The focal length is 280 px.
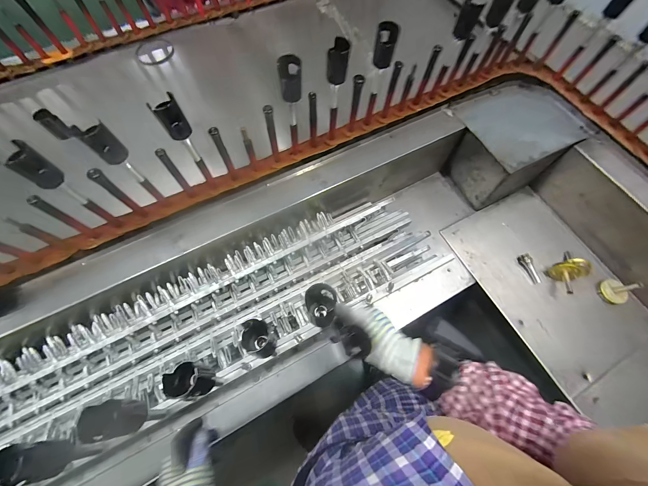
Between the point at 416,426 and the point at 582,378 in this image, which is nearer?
the point at 416,426

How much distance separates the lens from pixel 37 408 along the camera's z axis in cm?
54.0

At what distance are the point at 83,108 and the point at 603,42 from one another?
1.462 metres

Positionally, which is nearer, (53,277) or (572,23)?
(53,277)

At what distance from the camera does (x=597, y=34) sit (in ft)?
2.175

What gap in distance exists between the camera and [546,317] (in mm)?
720

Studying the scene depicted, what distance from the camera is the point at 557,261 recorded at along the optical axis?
0.768 metres

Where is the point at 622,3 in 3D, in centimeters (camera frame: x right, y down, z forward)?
(65.5, -52.5, 60.8)

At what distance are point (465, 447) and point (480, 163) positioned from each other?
715mm

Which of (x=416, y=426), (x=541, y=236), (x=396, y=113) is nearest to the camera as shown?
(x=416, y=426)

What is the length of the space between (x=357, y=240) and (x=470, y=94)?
0.532m

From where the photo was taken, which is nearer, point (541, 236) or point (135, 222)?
point (135, 222)

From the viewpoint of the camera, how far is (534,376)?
70.4cm

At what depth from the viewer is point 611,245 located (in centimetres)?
73.4

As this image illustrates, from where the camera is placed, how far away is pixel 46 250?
0.556 metres

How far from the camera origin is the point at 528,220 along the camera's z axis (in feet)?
2.688

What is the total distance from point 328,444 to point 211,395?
35.8 centimetres

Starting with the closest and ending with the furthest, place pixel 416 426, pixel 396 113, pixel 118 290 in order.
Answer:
1. pixel 416 426
2. pixel 118 290
3. pixel 396 113

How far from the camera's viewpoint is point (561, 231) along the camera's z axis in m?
0.808

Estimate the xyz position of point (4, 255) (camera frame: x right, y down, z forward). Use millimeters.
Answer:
(-596, 23, 516)

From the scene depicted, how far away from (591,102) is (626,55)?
4.30 inches

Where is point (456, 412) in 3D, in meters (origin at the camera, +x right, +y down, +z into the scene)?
(0.160, 0.206, 0.337)

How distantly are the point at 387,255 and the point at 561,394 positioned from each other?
522 mm
